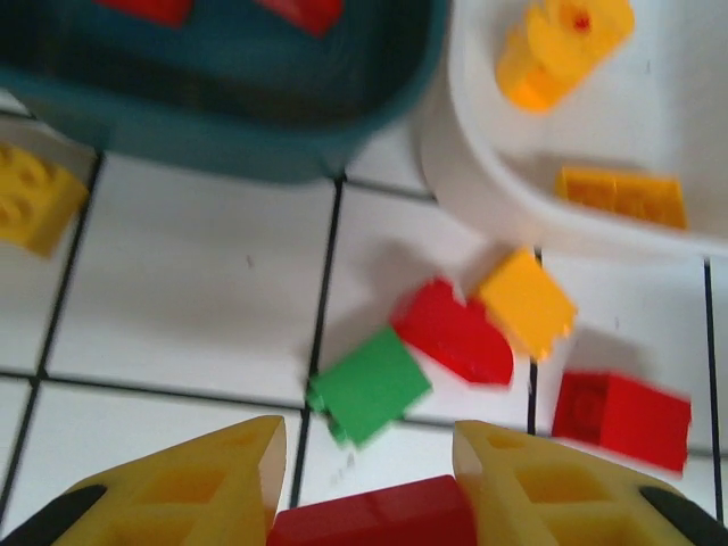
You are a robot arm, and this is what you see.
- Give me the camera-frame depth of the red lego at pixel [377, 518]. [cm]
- Looks like 8.2 centimeters.
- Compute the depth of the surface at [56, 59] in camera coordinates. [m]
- Maybe 0.182 meters.
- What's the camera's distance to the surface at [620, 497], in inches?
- It's roughly 2.4 inches from the lens.
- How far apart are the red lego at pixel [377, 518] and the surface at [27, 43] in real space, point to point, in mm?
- Roughly 212 millimeters in a straight line.
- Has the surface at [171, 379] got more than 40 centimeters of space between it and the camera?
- No.
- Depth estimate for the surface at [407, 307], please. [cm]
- 17.2 centimeters, roughly.
